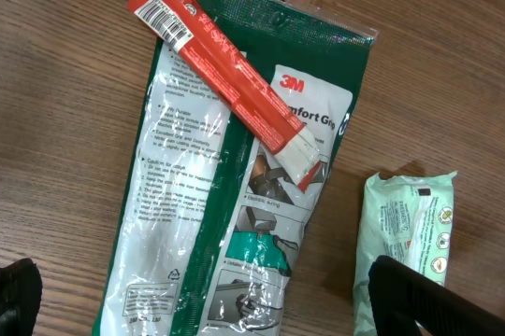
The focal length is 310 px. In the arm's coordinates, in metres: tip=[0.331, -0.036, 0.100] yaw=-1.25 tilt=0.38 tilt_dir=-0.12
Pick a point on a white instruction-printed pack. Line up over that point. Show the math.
White instruction-printed pack: at (218, 209)
Where the gripper would land: (184, 203)
Gap right in the image: about 0.022 m
Gap up in the image: about -0.005 m
Image right, in the arm's axes = (cos(yaw), sin(yaw)) = (cos(-1.25), sin(-1.25)) = (0.315, -0.949)
Image up, in the arm's axes = (-sin(yaw), cos(yaw)) = (0.949, 0.315)
Move = gap right * image right + gap up * image up = 0.022 * (0.315, -0.949) + (-0.005) * (0.949, 0.315) = (0.002, -0.022) m
New position = tip + move = (0.331, -0.036) + (0.002, -0.022) = (0.333, -0.058) m
Distance to move = sqrt(0.002^2 + (-0.022)^2) = 0.022 m
Already lined up (within 0.02 m)? 0.022 >= 0.02, so no
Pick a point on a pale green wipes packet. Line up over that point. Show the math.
Pale green wipes packet: at (405, 227)
Where the gripper would land: (184, 203)
Gap right in the image: about 0.150 m
Gap up in the image: about -0.018 m
Image right, in the arm's axes = (cos(yaw), sin(yaw)) = (cos(-1.25), sin(-1.25)) = (0.315, -0.949)
Image up, in the arm's axes = (-sin(yaw), cos(yaw)) = (0.949, 0.315)
Move = gap right * image right + gap up * image up = 0.150 * (0.315, -0.949) + (-0.018) * (0.949, 0.315) = (0.030, -0.148) m
New position = tip + move = (0.331, -0.036) + (0.030, -0.148) = (0.361, -0.184) m
Distance to move = sqrt(0.030^2 + (-0.148)^2) = 0.151 m
Already lined up (within 0.02 m)? 0.151 >= 0.02, so no
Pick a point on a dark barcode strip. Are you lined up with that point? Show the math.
Dark barcode strip: at (156, 14)
Where the gripper would land: (184, 203)
Gap right in the image: about -0.016 m
Gap up in the image: about 0.111 m
Image right, in the arm's axes = (cos(yaw), sin(yaw)) = (cos(-1.25), sin(-1.25)) = (0.315, -0.949)
Image up, in the arm's axes = (-sin(yaw), cos(yaw)) = (0.949, 0.315)
Move = gap right * image right + gap up * image up = -0.016 * (0.315, -0.949) + 0.111 * (0.949, 0.315) = (0.100, 0.050) m
New position = tip + move = (0.331, -0.036) + (0.100, 0.050) = (0.431, 0.014) m
Distance to move = sqrt(0.100^2 + 0.050^2) = 0.112 m
Lined up (within 0.02 m)? 0.112 >= 0.02, so no
